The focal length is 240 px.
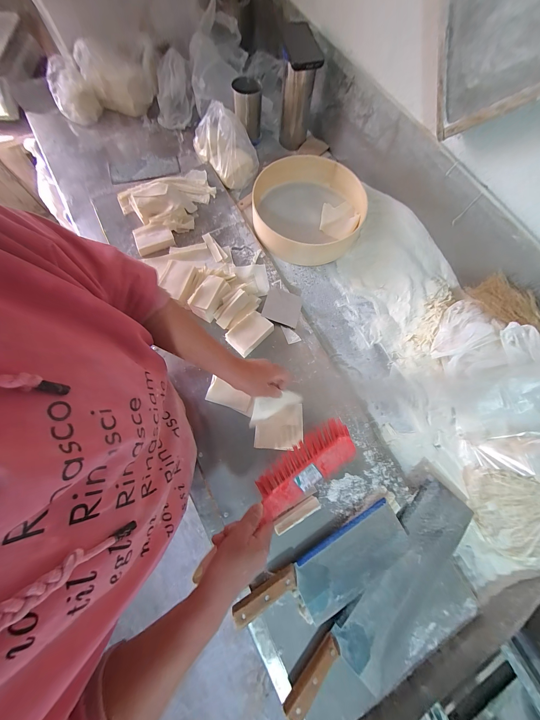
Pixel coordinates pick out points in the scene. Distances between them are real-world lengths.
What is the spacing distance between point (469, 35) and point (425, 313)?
1.509 ft

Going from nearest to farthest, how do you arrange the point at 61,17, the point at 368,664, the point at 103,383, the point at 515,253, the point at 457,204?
the point at 103,383
the point at 368,664
the point at 515,253
the point at 457,204
the point at 61,17

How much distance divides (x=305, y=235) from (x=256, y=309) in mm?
288

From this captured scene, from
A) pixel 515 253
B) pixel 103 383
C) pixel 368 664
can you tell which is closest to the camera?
pixel 103 383

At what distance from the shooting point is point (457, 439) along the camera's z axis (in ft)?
1.811

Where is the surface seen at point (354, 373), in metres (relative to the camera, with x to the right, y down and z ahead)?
(0.199, 0.032, 0.581)

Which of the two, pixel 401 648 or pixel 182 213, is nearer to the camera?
pixel 401 648

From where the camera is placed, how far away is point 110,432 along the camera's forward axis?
211 mm

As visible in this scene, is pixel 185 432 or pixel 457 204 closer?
pixel 185 432

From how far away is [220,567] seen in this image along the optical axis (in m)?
0.298

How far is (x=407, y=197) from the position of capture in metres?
0.639

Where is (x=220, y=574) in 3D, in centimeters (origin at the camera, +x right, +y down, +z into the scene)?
(-6.0, 25.8, 29.5)

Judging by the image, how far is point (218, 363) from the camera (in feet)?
1.262

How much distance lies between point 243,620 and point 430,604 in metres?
0.346

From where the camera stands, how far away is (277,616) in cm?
42.9

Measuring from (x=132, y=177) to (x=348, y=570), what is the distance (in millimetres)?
1078

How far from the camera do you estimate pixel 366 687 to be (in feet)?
1.326

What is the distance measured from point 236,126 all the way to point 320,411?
777mm

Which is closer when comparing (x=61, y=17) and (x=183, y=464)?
(x=183, y=464)

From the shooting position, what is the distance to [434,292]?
1.995ft

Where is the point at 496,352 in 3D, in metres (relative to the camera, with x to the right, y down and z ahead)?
(0.467, -0.017, 0.508)

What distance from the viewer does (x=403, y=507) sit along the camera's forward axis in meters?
0.488

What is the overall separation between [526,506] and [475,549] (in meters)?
0.131
